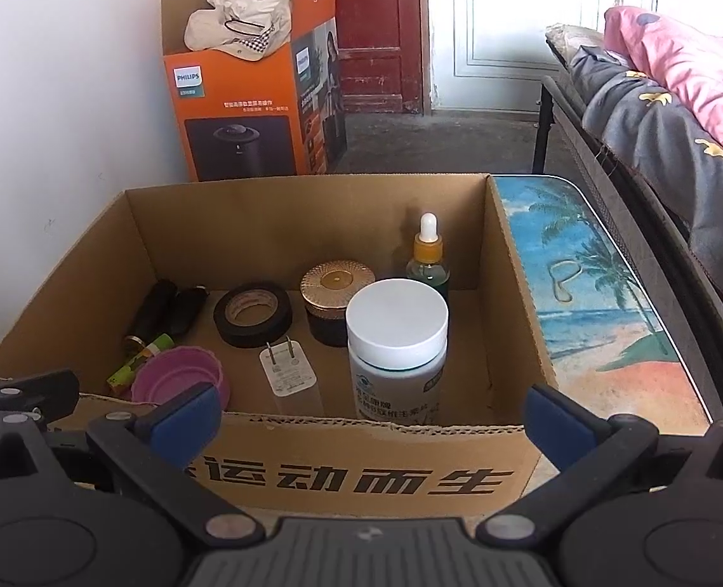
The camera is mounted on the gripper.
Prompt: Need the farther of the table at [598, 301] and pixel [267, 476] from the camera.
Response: The table at [598, 301]

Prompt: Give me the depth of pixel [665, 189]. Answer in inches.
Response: 19.8 in

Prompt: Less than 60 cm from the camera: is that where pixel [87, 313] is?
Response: Yes

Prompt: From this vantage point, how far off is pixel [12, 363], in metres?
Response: 0.235 m

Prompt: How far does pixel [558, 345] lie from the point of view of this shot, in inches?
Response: 14.0 in

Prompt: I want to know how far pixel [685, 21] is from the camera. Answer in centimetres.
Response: 147.5 cm

